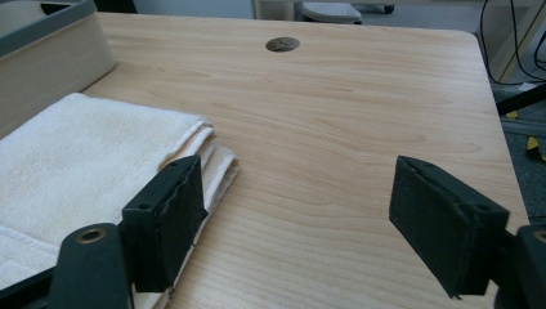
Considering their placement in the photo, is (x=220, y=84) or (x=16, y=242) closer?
(x=16, y=242)

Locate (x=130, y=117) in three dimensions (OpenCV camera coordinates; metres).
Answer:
(-0.108, -0.028, 0.212)

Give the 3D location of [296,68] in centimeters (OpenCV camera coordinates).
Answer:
(3.0, -10.6, 34.8)

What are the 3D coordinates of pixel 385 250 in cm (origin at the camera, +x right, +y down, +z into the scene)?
(7.2, 6.1, 17.6)

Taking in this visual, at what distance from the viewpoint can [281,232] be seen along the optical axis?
0.629 ft

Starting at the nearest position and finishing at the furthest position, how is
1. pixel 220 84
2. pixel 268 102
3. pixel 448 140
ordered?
pixel 448 140, pixel 268 102, pixel 220 84

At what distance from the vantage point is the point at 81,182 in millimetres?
180

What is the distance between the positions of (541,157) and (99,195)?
1.35m

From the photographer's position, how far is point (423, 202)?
0.08 m

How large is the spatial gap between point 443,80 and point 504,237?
0.29 m

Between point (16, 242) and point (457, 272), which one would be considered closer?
point (457, 272)

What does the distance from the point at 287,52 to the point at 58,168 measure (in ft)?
0.97

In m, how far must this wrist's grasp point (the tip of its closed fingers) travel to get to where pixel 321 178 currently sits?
0.11

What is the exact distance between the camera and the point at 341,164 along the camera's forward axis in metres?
0.23

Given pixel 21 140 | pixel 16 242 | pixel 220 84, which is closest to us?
pixel 16 242

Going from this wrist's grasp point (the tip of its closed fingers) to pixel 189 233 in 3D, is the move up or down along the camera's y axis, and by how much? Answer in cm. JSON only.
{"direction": "down", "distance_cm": 1.7}

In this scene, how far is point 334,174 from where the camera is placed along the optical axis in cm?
22.4

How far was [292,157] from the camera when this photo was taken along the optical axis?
0.24 m

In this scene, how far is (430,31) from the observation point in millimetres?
389

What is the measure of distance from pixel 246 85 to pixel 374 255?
23.2 centimetres

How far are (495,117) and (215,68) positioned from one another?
12.22 inches

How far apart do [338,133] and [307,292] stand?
0.472ft

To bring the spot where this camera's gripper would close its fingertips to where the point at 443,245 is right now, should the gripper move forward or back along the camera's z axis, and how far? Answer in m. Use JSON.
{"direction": "back", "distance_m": 0.041}

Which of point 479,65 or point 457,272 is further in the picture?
point 479,65

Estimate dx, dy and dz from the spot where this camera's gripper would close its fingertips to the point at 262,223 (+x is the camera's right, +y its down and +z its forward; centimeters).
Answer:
(-1.6, 4.2, 8.6)

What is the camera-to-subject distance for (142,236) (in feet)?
0.21

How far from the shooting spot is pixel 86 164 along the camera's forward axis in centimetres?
19.1
